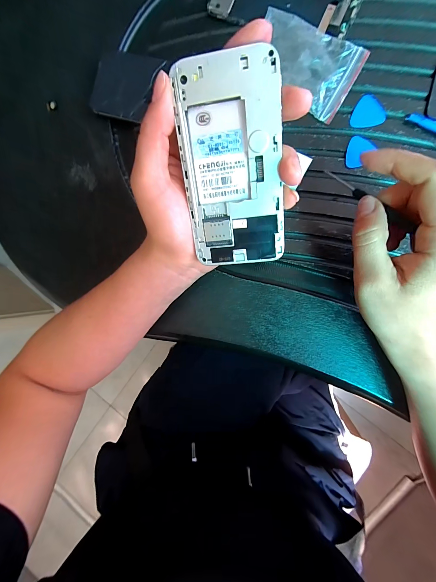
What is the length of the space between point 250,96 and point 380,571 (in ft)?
4.063

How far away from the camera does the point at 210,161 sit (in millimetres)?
160

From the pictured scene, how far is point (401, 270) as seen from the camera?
158 mm

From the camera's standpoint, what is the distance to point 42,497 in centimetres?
20.4

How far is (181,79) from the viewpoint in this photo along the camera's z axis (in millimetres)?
142

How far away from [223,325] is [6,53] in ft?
1.376

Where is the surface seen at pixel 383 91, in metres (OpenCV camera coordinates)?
(0.160, -0.194, 0.246)

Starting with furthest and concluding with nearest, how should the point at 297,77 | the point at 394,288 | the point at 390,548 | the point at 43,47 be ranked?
the point at 390,548, the point at 43,47, the point at 297,77, the point at 394,288

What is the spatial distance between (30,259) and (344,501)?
51.3 centimetres

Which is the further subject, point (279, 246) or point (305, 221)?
point (305, 221)

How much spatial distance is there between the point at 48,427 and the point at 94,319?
10.9cm

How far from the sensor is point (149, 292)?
20.9 centimetres

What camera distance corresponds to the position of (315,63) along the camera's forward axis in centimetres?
24.9

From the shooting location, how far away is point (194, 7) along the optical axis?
10.97 inches

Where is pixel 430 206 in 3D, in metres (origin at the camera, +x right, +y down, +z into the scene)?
(0.119, -0.047, 0.142)

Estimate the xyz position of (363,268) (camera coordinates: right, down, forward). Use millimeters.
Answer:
(95, -14, 165)

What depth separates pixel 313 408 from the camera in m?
0.365

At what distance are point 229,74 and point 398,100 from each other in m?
0.208

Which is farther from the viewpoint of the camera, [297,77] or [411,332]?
[297,77]

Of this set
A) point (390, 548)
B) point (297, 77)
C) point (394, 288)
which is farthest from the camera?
point (390, 548)

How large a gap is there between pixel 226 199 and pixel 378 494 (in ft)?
3.606

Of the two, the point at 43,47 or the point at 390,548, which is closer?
the point at 43,47

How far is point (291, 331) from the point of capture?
0.259 metres
